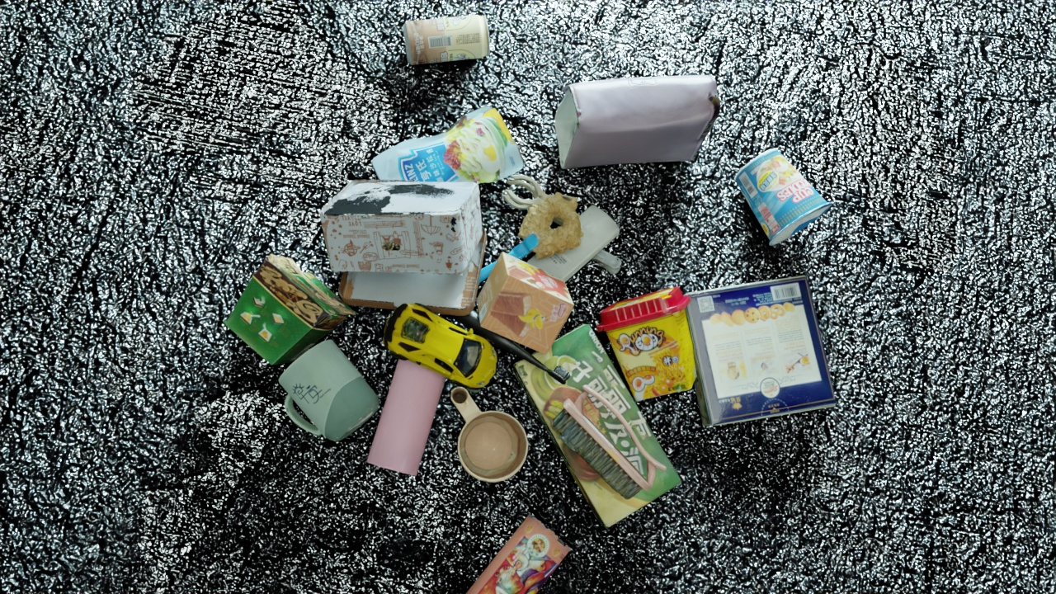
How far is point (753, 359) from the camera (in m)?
1.012
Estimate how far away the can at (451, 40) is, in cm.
106.8
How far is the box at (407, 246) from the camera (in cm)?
96.9
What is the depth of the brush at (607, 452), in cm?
91.9
